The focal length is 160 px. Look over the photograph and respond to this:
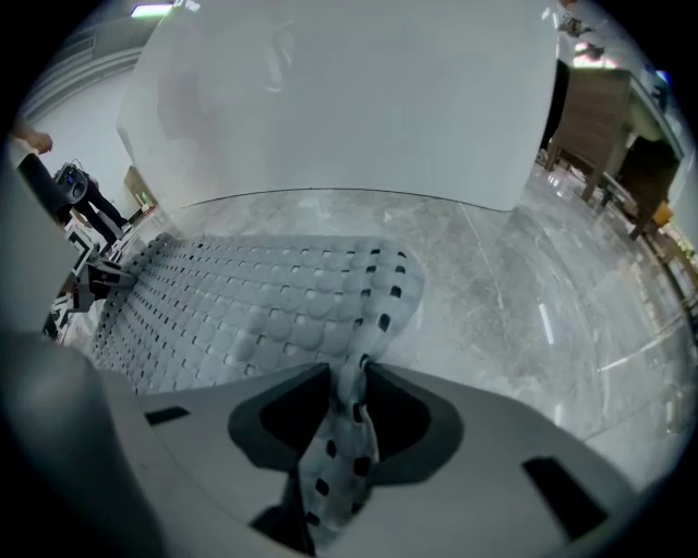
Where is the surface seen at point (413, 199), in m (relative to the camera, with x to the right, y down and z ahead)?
(0.098, -0.130, 0.240)

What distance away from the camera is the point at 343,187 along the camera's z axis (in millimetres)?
281

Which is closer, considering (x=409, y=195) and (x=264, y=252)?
(x=264, y=252)

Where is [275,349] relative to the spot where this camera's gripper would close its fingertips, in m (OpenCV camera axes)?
(-0.057, 0.004, 0.017)

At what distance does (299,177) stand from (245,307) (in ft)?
0.881

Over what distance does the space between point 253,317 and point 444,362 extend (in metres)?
0.170

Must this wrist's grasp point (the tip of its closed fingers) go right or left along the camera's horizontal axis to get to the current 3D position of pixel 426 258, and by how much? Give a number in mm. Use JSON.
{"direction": "right", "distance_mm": 87}

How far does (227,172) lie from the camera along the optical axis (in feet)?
1.011

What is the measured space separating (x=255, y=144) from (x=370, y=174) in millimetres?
241

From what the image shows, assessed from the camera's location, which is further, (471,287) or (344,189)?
(344,189)

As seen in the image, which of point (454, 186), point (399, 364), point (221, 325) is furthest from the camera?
point (454, 186)

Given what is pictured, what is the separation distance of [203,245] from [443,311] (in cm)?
36.4

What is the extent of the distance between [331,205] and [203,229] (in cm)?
29.2

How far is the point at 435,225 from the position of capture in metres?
0.200

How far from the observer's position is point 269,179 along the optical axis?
0.992 ft

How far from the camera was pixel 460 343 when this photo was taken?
0.115m

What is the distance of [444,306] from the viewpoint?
0.135m

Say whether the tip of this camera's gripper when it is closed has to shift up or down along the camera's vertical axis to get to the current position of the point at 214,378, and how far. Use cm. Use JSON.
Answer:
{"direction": "down", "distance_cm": 4.5}

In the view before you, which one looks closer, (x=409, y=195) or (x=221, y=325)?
(x=221, y=325)

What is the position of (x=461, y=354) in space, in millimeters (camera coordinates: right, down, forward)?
(86, 58, 109)

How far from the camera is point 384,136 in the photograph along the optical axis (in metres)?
0.194

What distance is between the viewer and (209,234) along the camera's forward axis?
9.77 inches

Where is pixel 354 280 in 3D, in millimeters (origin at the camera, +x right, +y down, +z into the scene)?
(2, 0, 147)

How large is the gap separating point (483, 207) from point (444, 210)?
8.4 centimetres

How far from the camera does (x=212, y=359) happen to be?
0.118 metres

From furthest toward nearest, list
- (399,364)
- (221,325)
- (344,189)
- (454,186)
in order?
1. (344,189)
2. (454,186)
3. (221,325)
4. (399,364)

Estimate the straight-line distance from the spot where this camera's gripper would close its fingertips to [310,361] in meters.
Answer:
0.039
